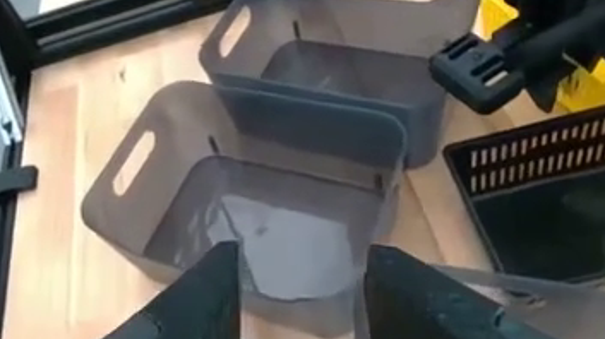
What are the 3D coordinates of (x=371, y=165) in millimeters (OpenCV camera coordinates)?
(51, -3, 432)

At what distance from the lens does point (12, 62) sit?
1.956 ft

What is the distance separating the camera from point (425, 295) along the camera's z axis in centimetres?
8.3

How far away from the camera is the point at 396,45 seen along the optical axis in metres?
0.507

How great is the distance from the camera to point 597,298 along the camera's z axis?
0.963ft

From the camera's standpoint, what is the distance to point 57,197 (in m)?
0.495

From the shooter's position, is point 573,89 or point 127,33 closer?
point 573,89

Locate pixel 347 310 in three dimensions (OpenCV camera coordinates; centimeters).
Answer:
(2.7, 8.8, 35.2)

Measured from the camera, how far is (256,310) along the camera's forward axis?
0.387m

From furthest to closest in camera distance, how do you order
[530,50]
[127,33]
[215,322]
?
[127,33], [530,50], [215,322]

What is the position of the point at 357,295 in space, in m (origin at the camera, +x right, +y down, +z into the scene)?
(0.033, 0.077, 0.345)

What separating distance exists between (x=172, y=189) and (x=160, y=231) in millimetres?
39

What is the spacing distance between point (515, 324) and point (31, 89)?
2.069 ft

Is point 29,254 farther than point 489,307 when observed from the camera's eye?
Yes

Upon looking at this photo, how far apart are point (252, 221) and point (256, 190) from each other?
0.030 metres

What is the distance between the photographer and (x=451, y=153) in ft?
1.280

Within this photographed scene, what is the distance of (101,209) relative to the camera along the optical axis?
0.394 meters

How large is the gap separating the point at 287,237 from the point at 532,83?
202 millimetres

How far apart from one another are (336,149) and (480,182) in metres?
0.107

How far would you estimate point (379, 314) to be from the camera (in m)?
0.098

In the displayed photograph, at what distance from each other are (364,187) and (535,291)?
167 millimetres

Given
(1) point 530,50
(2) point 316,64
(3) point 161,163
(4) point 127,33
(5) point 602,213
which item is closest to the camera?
(1) point 530,50

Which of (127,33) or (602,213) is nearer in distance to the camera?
(602,213)
